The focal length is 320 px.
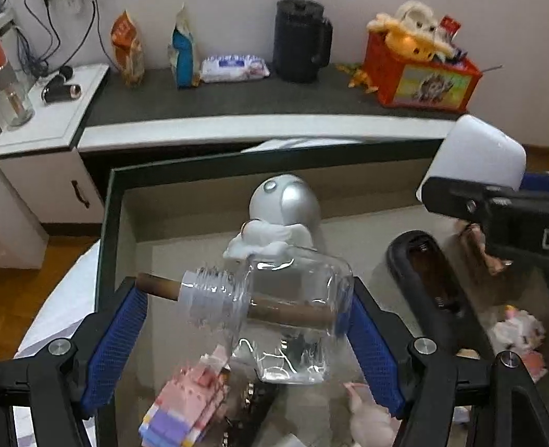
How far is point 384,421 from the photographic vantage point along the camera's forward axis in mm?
125

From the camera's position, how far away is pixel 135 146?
0.702m

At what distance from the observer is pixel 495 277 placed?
0.687 ft

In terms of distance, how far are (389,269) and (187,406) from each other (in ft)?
0.508

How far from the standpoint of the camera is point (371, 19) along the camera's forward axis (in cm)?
83.3

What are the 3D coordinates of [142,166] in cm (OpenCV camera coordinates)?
(-7.7, -3.3, 17.5)

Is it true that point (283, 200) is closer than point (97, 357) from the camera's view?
No

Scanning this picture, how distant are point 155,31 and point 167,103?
261mm

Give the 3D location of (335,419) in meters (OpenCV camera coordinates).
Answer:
(0.037, 0.111, 0.156)

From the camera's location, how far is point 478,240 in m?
0.196

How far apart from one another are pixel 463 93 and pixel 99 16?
3.707ft

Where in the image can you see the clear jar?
[288, 312]

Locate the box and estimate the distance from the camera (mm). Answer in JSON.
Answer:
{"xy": [107, 229], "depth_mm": 153}

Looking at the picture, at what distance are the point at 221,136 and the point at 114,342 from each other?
2.250 feet

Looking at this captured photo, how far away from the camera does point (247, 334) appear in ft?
0.328

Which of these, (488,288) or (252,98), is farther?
(252,98)

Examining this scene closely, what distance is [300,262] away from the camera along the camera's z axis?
10.5 cm

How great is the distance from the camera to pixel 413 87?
2.603 ft

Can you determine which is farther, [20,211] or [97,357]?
[20,211]
